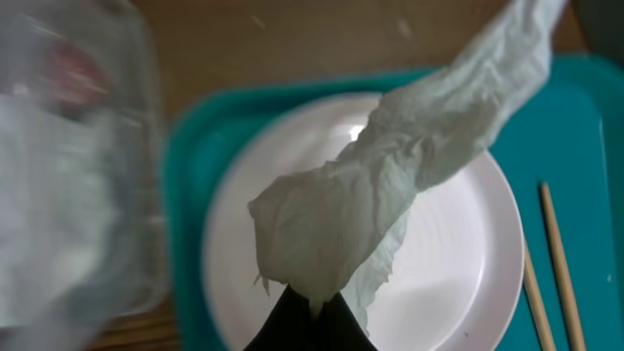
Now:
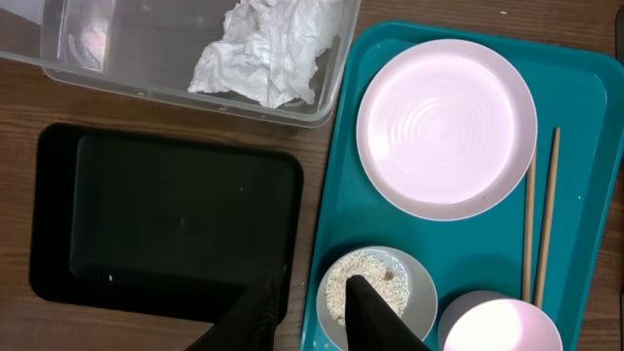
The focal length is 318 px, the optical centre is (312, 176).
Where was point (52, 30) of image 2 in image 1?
out of view
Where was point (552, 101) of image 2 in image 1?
[524, 148]
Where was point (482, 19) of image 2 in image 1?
[382, 53]
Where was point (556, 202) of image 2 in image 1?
[578, 297]
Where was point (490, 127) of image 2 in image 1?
[445, 217]
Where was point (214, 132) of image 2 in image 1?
out of view
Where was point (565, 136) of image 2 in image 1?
[560, 195]
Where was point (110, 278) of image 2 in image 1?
out of view
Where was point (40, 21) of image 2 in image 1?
out of view
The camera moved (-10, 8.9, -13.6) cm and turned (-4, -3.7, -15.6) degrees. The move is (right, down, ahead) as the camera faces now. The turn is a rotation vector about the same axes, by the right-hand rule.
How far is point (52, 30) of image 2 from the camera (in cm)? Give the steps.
In image 1: out of view, so can't triangulate
Depth by eye ≈ 33.1 cm
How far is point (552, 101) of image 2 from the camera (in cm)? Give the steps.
In image 1: (524, 148)
Lens distortion: small
Corrected for the turn = (524, 148) rotated by (4, 3.7, 15.6) degrees = (558, 188)
Parallax in y = 188 - 101 = 87 px
Pixels from centre = 188 - 176 = 12 px
Depth = (focal length · move down - pixels from centre · move ahead) / parallax = (318 · 8.9 - 12 · (-13.6)) / 87 = (2830.2 - (-163.2)) / 87 = 2993.4 / 87 = 34.4 cm
